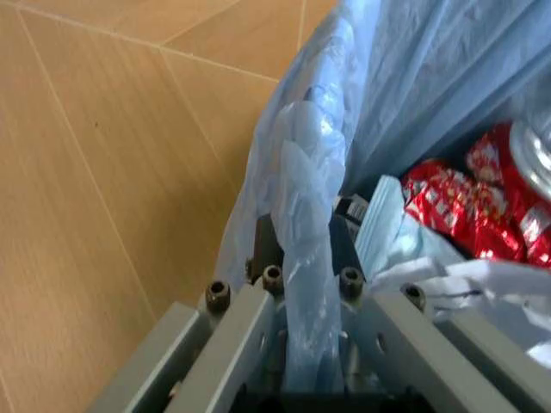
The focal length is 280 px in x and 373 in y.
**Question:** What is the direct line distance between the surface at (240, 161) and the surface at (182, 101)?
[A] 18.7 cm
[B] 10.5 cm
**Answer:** B

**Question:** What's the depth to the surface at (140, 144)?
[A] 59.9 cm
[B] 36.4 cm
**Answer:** B

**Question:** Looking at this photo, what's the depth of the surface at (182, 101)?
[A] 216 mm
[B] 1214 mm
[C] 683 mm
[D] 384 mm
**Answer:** D

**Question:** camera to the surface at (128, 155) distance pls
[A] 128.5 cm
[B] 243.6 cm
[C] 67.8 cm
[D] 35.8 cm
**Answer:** D

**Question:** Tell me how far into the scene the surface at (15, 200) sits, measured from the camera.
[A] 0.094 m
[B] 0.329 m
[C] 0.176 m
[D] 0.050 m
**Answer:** B

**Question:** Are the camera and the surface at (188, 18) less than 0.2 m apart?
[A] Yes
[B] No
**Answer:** B

